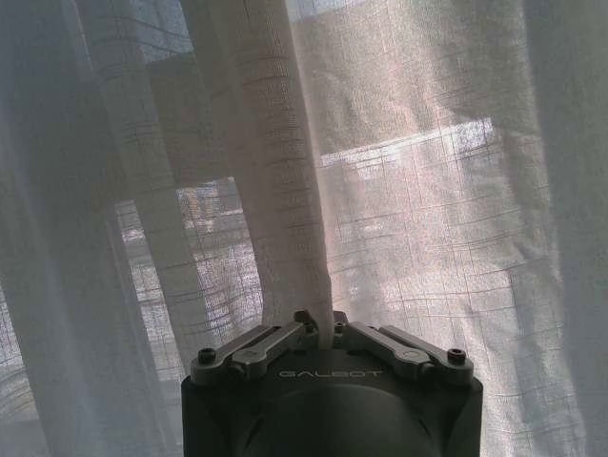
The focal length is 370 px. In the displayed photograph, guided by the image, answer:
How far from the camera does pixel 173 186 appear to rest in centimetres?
21.9

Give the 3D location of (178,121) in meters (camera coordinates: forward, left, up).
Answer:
(0.212, 0.072, 0.061)

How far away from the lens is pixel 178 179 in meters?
0.22

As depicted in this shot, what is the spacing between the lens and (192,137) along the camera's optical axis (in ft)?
0.70

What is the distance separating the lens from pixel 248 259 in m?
0.23

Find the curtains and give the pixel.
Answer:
[276, 172]

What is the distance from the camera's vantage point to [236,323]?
23.0 centimetres

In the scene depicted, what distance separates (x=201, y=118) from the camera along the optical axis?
211mm

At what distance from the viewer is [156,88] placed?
213 millimetres

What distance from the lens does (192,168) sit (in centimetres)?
21.4
